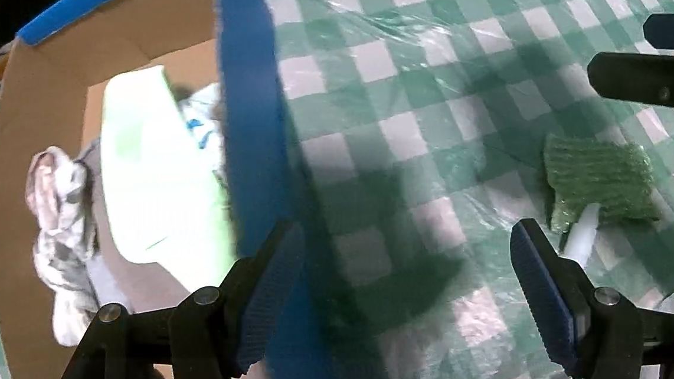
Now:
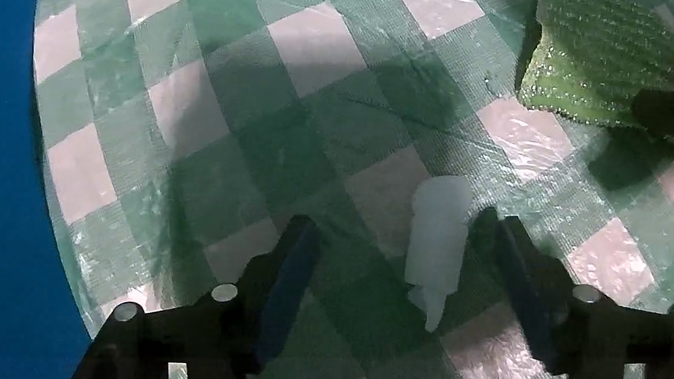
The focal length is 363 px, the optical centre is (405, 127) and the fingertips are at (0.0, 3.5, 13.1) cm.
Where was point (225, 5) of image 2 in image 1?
[422, 85]
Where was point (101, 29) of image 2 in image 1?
[338, 77]
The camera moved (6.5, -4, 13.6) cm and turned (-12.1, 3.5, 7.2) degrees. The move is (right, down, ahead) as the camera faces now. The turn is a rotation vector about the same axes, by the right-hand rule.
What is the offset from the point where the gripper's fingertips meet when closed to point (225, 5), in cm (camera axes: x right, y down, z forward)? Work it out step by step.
In image 1: (422, 85)
Lens distortion: too large to triangulate
Depth by eye ≈ 13.4 cm
Right of the camera ≈ -7.6 cm
Down from the camera ≈ -5.2 cm
Offset = (right, down, depth) - fingertips = (-7.6, -5.2, 13.4) - (0.0, 3.5, 13.1) = (-7.6, -8.7, 0.3) cm
Between the fingers? no
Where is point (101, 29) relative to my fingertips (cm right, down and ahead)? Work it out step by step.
In image 1: (338, 77)
Lens distortion: too large to triangulate
Depth by eye ≈ 11.8 cm
Right of the camera ≈ -13.9 cm
Down from the camera ≈ -4.5 cm
Offset = (right, down, depth) - fingertips = (-13.9, -4.5, 11.8) - (0.0, 3.5, 13.1) = (-13.9, -8.0, -1.3) cm
Between the fingers? no
